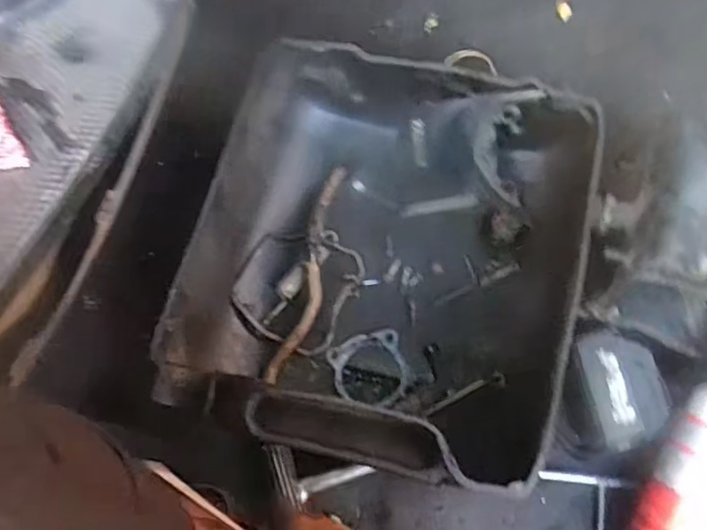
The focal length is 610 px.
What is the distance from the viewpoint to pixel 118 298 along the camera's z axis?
2.302 ft

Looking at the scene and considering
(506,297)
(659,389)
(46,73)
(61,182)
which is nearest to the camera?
(61,182)

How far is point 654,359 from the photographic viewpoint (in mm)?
591

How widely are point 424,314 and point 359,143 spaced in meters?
0.22

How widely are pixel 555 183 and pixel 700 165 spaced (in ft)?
0.49

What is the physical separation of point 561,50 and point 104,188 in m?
0.63

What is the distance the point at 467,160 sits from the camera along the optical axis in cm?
67.5

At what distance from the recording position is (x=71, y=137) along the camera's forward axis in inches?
18.62

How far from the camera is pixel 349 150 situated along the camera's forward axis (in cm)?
72.6

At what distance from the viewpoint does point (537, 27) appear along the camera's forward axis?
82.1 centimetres

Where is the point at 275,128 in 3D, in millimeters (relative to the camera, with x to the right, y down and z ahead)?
(-85, -151, 678)

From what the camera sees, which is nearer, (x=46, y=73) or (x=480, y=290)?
(x=46, y=73)

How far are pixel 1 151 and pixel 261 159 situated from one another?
0.874ft

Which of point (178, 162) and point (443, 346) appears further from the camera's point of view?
point (178, 162)

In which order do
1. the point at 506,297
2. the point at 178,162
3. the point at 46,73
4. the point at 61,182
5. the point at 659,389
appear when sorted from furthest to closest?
the point at 178,162, the point at 506,297, the point at 659,389, the point at 46,73, the point at 61,182

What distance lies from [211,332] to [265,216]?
0.464ft

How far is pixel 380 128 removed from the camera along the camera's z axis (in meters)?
0.72

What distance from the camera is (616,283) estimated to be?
0.55m

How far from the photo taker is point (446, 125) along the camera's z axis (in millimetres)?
654

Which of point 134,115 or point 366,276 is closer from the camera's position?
point 134,115

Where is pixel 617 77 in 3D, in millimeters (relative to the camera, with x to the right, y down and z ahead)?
(361, -256, 813)

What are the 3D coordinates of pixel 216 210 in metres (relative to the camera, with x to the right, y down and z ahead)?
(-0.135, -0.054, 0.615)

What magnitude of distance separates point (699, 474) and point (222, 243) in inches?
20.24
